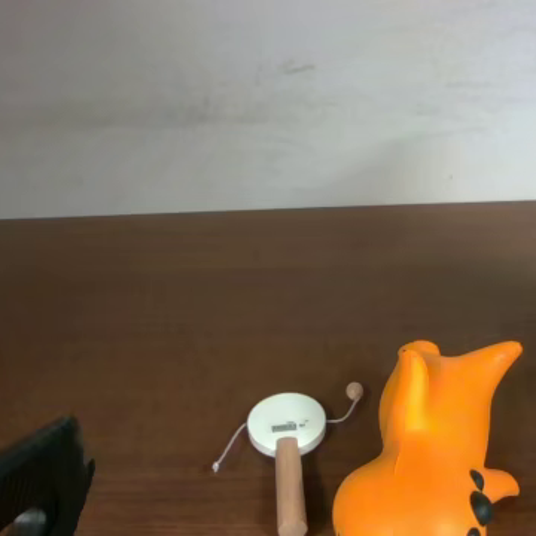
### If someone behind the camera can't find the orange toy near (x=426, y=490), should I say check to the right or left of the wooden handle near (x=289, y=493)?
right

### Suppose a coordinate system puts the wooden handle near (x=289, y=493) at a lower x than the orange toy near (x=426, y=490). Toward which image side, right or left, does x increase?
right

